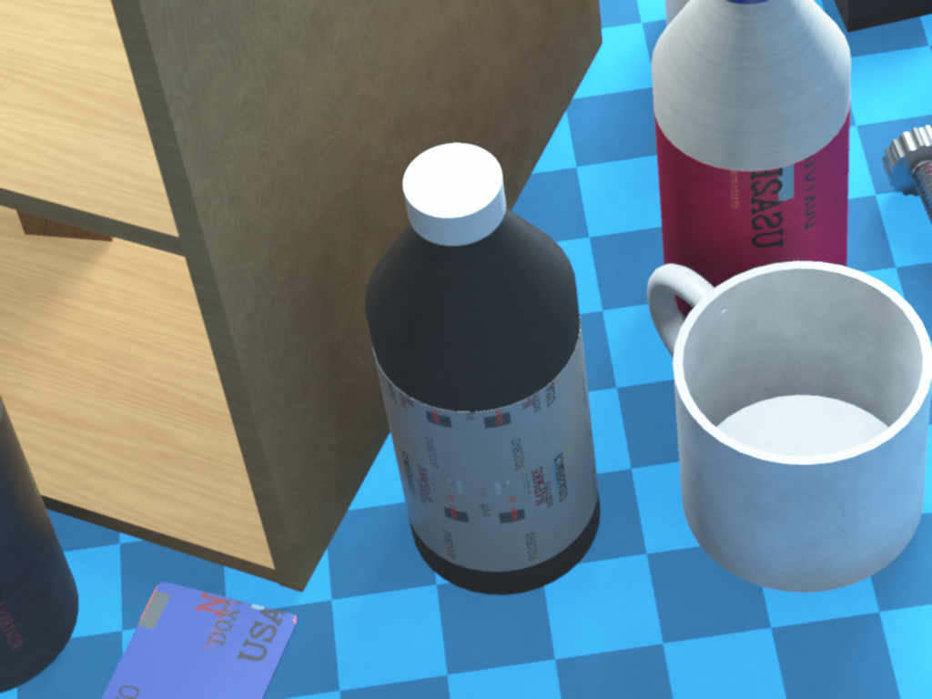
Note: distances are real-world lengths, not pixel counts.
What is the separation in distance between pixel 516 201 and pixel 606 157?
1.62 inches

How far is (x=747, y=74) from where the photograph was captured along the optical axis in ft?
2.761

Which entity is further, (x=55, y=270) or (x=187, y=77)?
(x=55, y=270)

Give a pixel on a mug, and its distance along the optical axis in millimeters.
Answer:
(801, 397), 931 millimeters

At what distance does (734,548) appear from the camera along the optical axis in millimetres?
879

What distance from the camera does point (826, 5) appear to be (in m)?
1.058

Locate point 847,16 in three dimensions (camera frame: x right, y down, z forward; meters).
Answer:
(0.154, -0.134, 1.039)

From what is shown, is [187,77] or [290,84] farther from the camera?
[290,84]

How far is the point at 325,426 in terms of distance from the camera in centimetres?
88.4

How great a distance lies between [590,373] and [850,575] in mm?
131

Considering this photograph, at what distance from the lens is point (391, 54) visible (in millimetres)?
852

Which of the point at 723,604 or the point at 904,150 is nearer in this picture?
the point at 723,604

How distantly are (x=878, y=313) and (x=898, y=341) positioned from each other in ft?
0.038

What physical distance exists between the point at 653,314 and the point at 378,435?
0.357 ft

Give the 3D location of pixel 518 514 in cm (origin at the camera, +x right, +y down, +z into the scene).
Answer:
(1.7, 5.5, 85.9)

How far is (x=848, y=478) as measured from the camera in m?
0.834

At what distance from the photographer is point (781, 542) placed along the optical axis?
863 mm

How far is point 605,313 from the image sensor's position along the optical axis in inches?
38.16
